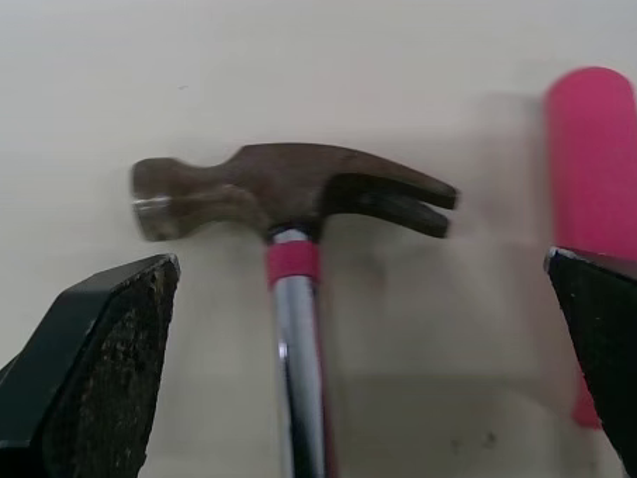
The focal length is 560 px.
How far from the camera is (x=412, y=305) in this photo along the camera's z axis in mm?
116

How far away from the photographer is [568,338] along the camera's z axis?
11.0 centimetres

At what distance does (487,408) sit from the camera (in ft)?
0.352

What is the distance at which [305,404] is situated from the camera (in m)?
0.095

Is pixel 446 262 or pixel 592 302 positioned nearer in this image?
pixel 592 302

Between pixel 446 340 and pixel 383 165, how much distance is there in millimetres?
38

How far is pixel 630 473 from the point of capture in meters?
0.077

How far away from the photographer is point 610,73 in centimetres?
12.4

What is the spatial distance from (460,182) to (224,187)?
0.178ft

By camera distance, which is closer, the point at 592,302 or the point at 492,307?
the point at 592,302

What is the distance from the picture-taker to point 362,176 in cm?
11.2

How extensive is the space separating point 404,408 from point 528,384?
0.024 m

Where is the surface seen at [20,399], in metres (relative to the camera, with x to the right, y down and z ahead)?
(-0.032, 0.017, 0.060)

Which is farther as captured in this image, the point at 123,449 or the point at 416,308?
the point at 416,308

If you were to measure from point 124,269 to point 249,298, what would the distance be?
34 mm

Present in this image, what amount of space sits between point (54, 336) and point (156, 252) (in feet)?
0.185

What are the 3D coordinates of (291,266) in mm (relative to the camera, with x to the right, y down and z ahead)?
(-5, 5, 107)

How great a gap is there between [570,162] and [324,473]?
0.080 metres

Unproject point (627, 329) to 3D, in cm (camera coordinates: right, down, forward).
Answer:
(4.3, 1.3, 7.7)

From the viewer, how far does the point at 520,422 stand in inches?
4.16

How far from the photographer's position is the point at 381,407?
0.108 meters
